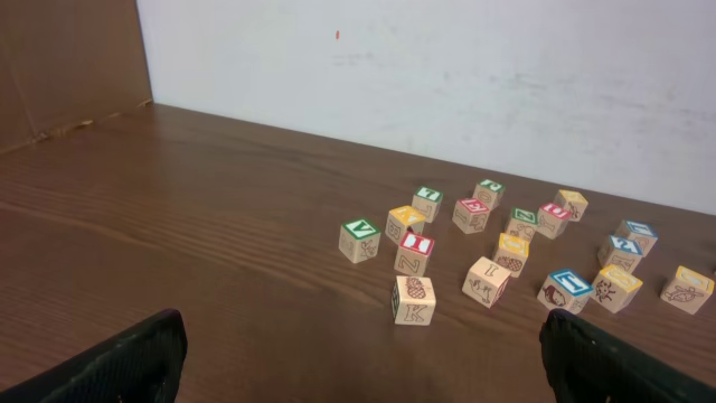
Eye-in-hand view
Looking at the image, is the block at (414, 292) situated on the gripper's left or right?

Right

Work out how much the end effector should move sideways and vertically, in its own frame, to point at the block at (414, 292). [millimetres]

45 mm to the right / 127 mm down

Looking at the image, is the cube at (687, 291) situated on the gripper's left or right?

Right

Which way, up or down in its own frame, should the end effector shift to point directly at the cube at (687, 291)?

Down

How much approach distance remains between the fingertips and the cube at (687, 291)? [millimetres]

211 mm

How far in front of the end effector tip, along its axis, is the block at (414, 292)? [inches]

6.5 in

